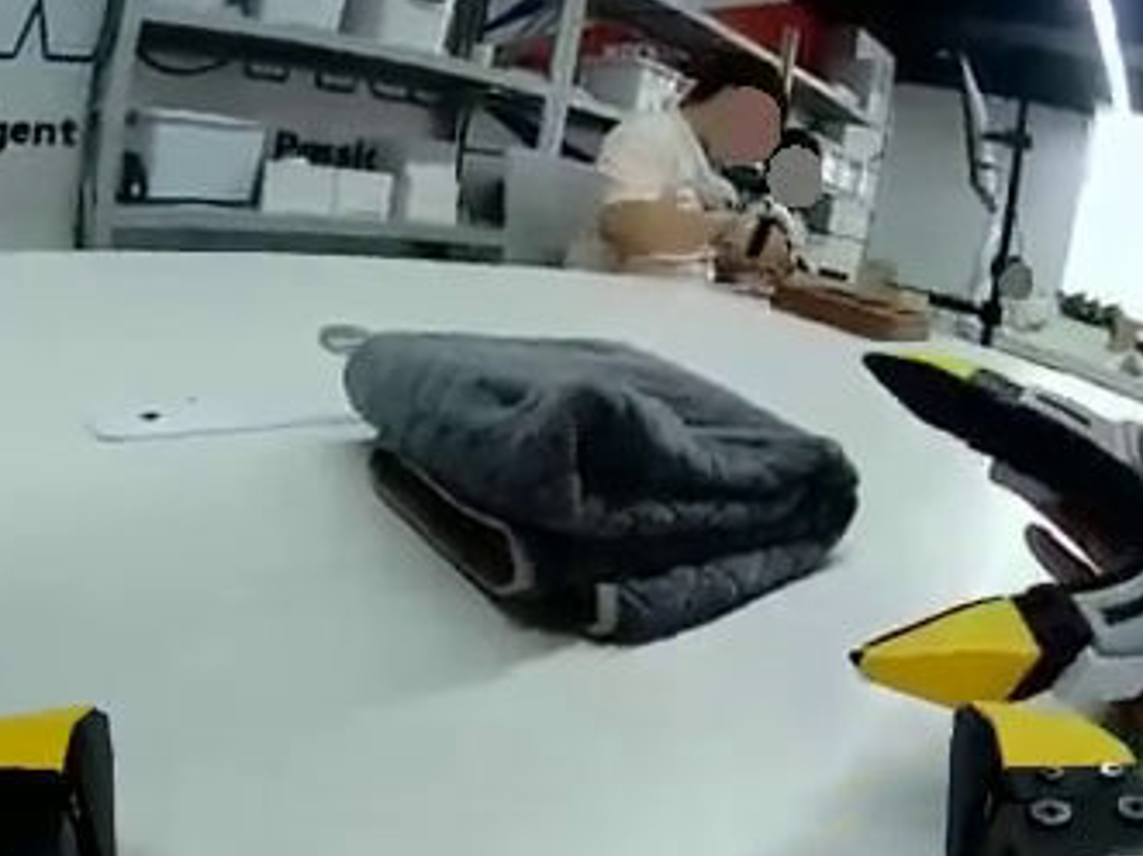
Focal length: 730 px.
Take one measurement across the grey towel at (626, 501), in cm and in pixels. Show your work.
True size ≈ 21.4 cm
Endpoints: (346, 369), (789, 579)
Size in pixels = √((789 − 346)² + (579 − 369)²) = 490 px
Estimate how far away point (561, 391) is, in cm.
22.7
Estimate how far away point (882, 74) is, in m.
4.708
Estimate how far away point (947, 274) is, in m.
5.395
